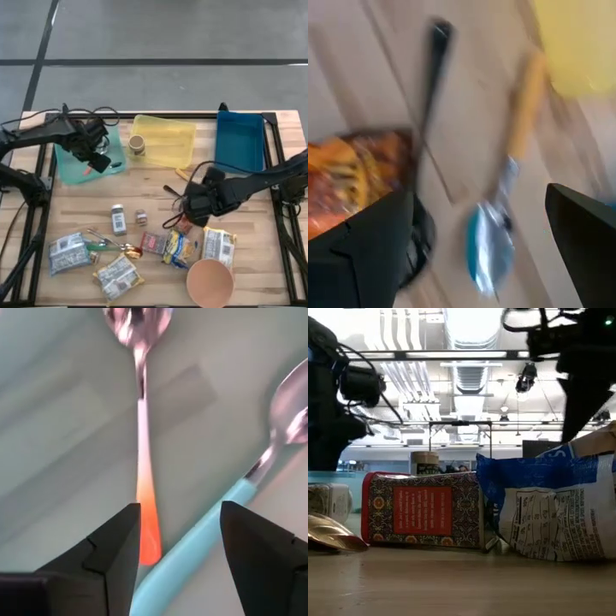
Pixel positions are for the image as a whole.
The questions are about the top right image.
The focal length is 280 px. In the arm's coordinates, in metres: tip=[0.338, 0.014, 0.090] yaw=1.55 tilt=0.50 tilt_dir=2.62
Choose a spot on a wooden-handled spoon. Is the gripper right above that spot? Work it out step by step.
Wooden-handled spoon: at (508, 172)
Going straight down, the gripper lands at: (439, 187)
Error right in the image ≈ 0.057 m
Error up in the image ≈ 0.012 m
Image right, in the arm's axes = (cos(yaw), sin(yaw)) = (cos(1.55), sin(1.55)) = (0.021, 1.000)
Image up, in the arm's axes = (-sin(yaw), cos(yaw)) = (-1.000, 0.021)
Move = error right × image right + error up × image up = 0.057 × (0.021, 1.000) + 0.012 × (-1.000, 0.021) = (-0.011, 0.057) m
Target = tip + move = (0.338, 0.014) + (-0.011, 0.057) = (0.327, 0.071) m
Distance to move = √((-0.011)² + 0.057²) = 0.058 m
Lined up (within 0.02 m)? 0.058 ≥ 0.02, so no
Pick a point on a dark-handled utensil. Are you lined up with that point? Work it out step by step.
Dark-handled utensil: at (431, 95)
Going straight down, the gripper lands at: (439, 187)
Error right in the image ≈ -0.006 m
Error up in the image ≈ 0.069 m
Image right, in the arm's axes = (cos(yaw), sin(yaw)) = (cos(1.55), sin(1.55)) = (0.021, 1.000)
Image up, in the arm's axes = (-sin(yaw), cos(yaw)) = (-1.000, 0.021)
Move = error right × image right + error up × image up = -0.006 × (0.021, 1.000) + 0.069 × (-1.000, 0.021) = (-0.069, -0.005) m
Target = tip + move = (0.338, 0.014) + (-0.069, -0.005) = (0.269, 0.009) m
Distance to move = √((-0.069)² + (-0.005)²) = 0.069 m
Lined up (within 0.02 m)? 0.069 ≥ 0.02, so no
